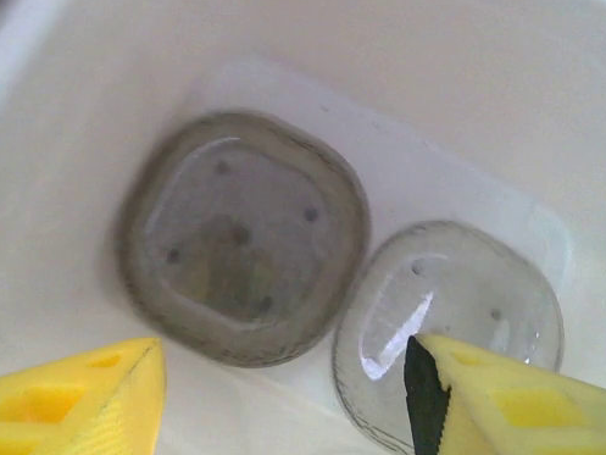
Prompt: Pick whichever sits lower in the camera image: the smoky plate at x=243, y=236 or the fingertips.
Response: In the camera image, the fingertips appear lower than the smoky plate at x=243, y=236.

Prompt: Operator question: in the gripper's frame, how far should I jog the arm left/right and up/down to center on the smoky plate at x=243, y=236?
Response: Move the gripper 23 mm left and 91 mm down.

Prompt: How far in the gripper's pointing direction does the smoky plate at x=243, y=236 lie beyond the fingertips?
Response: 191 mm from the fingertips.

